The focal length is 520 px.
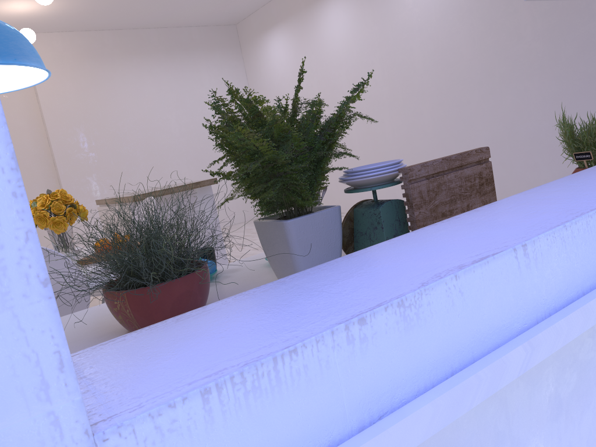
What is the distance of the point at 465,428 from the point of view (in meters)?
0.80

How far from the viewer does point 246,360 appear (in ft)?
1.19

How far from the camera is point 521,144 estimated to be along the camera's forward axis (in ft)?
14.7

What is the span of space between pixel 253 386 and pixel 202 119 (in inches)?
294

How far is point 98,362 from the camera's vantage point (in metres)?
0.42

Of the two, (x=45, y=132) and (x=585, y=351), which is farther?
(x=45, y=132)

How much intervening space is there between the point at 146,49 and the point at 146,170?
166 cm

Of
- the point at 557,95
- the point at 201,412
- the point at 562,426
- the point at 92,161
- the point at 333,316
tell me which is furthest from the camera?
the point at 92,161

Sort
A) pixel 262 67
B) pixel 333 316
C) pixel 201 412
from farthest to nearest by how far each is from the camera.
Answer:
1. pixel 262 67
2. pixel 333 316
3. pixel 201 412

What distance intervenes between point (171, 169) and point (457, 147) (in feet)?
13.2

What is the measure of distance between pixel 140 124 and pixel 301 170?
20.9 feet

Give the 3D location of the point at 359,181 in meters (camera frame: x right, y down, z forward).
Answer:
(0.14, -0.09, 1.16)

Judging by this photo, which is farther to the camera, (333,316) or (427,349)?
(427,349)

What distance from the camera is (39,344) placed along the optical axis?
281 millimetres

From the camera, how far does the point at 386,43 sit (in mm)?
5453

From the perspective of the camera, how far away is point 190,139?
24.3 feet

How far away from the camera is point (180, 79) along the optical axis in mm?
7327

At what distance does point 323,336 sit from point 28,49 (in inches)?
76.0

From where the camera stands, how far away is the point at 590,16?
3781mm

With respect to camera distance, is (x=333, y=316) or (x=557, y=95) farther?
(x=557, y=95)

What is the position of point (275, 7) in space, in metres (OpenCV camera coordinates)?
(-0.30, -2.88, 6.89)

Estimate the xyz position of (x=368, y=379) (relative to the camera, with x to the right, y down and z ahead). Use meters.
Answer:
(0.06, 0.12, 0.41)

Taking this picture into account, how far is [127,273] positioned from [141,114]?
6357mm
